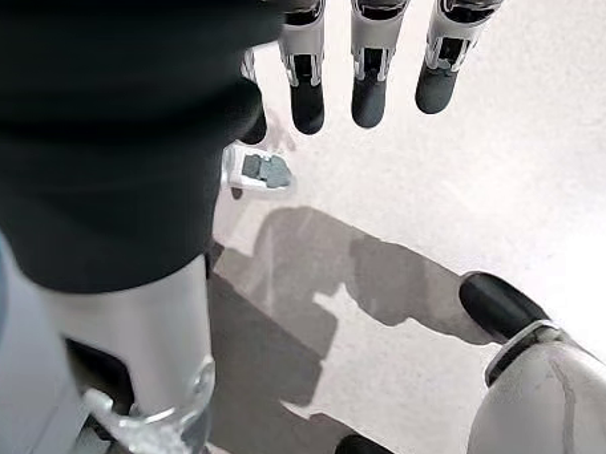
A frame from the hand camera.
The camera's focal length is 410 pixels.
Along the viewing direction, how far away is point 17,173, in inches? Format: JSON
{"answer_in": 2.1}
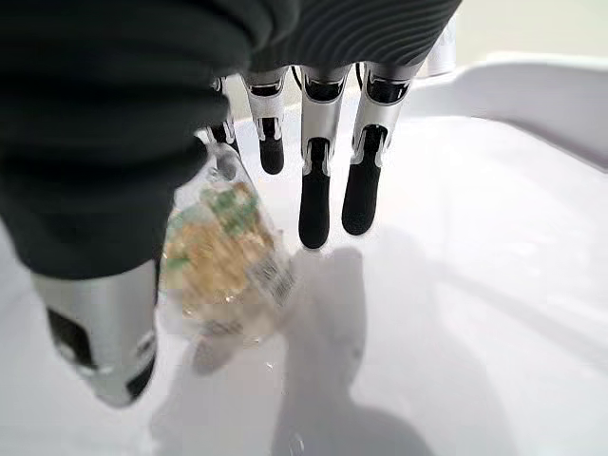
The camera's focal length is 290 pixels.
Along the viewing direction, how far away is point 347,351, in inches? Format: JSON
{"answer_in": 4.7}
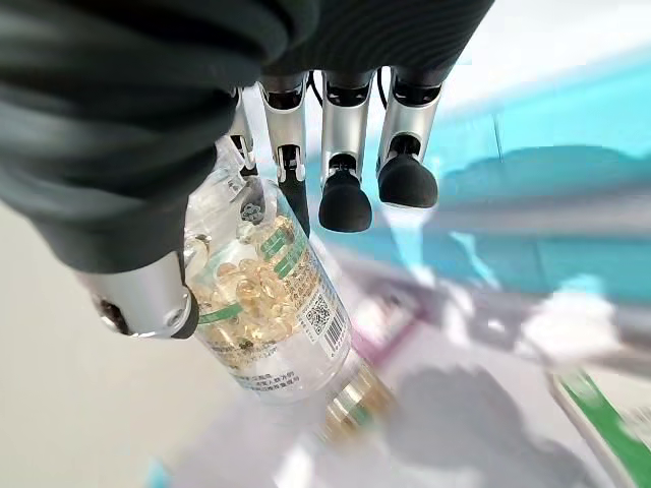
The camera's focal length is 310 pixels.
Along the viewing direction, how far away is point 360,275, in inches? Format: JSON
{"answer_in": 18.1}
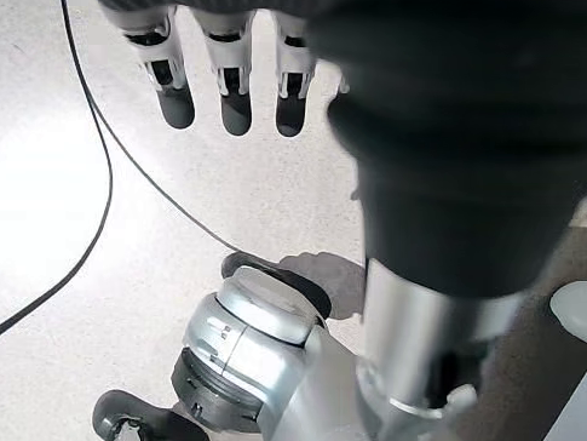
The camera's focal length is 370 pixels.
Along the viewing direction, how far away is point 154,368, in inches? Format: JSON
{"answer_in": 23.6}
